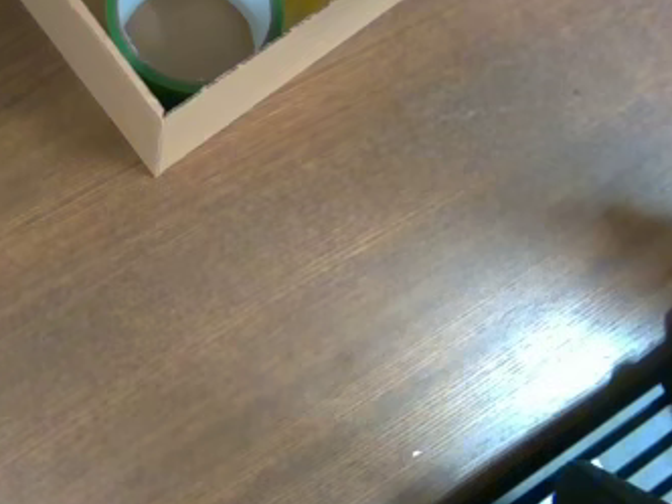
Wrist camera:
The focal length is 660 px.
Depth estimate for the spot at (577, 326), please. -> 41.8 cm
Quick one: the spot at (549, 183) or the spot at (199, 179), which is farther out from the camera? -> The spot at (549, 183)
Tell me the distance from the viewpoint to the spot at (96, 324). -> 33.8 cm
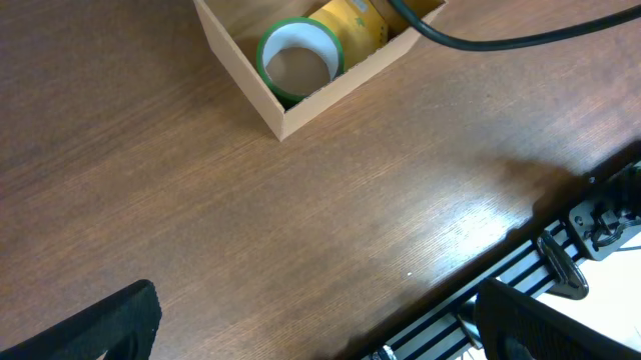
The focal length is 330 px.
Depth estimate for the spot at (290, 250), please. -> 35.5 cm
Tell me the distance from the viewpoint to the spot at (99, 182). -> 33.6 cm
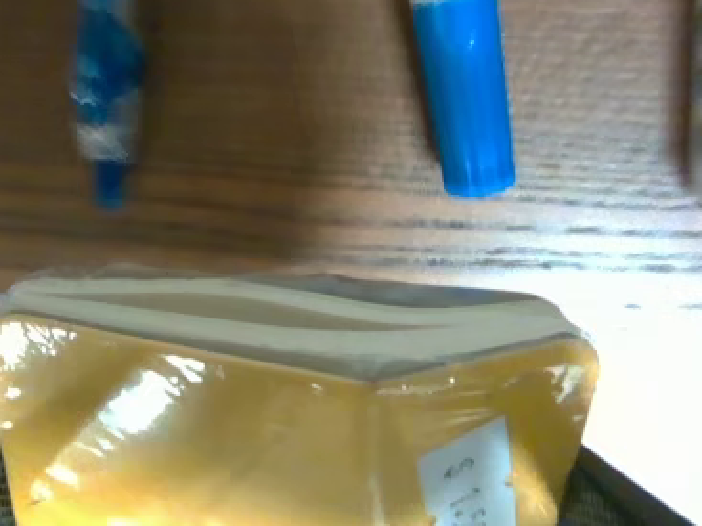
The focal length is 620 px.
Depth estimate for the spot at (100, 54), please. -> 10.8 cm
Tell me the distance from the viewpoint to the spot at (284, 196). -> 13.8 cm
